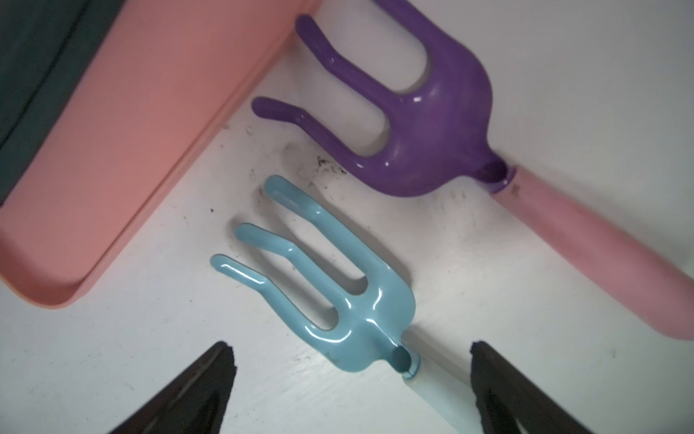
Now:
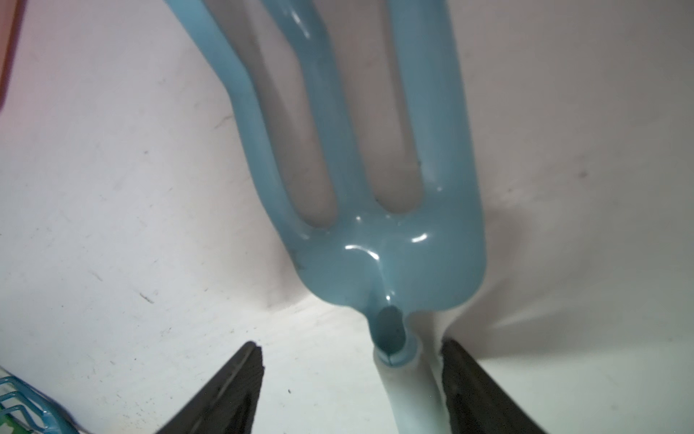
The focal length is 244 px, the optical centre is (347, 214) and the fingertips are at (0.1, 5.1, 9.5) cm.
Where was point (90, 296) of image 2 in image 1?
[119, 405]
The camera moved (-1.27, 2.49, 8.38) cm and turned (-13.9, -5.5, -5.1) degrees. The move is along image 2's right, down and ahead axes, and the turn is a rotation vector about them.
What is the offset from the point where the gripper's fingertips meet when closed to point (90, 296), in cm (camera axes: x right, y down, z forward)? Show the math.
Match in image 1: (119, 405)
Lens distortion: small
With the camera's turn undone = (119, 405) rotated by (13.9, 5.5, 5.1) degrees = (173, 299)
Shift in x = 173 - 90 = 83 px
Pixels from centre = 173 - 347 = -174 px
Depth = (focal length * move right - pixels from centre * move ahead) / shift = (244 * (-1.27) - (-174) * 8.38) / 83 = (-309.88 - (-1458.12)) / 83 = 1148.24 / 83 = 13.8 cm
Right of the camera: about -14.6 cm
Down from the camera: about 4.4 cm
From the fingertips = (right, down, depth) - fingertips = (-14.6, 4.4, 13.8) - (0.1, 5.1, 9.5) = (-14.7, -0.7, 4.3) cm
Between the fingers? no
